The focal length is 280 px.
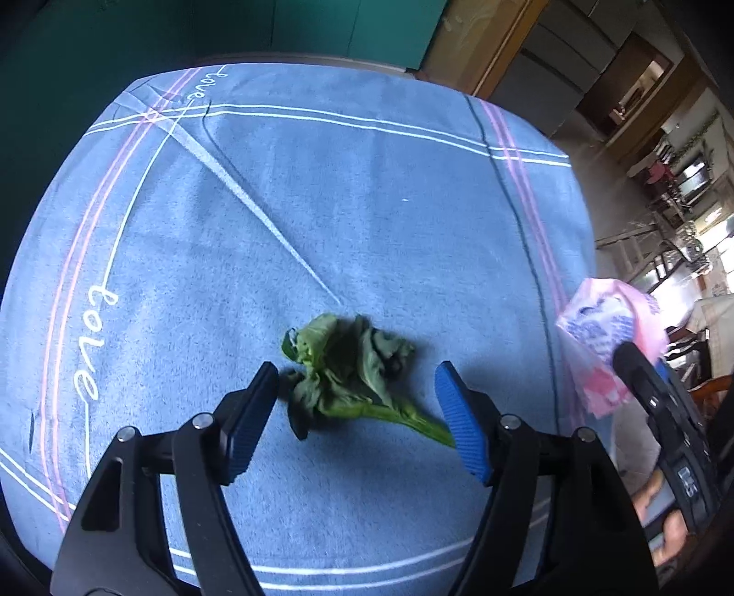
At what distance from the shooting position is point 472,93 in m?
0.850

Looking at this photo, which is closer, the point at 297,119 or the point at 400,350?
the point at 400,350

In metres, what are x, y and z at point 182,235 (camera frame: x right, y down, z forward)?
(-0.098, -0.034, 0.136)

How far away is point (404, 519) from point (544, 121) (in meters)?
2.148

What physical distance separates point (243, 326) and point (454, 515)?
0.487ft

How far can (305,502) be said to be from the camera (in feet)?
0.331

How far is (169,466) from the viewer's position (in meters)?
0.059

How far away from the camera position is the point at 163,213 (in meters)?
0.138

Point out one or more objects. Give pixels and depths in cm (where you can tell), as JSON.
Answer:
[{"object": "wilted green leaf", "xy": [349, 367], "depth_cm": 11.6}, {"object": "bag", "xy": [601, 330]}]

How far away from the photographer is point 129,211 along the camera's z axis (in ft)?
0.434

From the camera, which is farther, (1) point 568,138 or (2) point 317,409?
(1) point 568,138

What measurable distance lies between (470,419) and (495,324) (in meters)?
0.095

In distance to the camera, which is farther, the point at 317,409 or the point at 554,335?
the point at 554,335

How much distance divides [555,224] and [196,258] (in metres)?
0.287

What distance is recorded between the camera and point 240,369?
11.9 centimetres

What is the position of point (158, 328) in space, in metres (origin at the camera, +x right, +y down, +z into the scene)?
(-0.098, 0.017, 0.115)

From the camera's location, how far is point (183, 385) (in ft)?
0.359

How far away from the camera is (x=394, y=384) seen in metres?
0.131
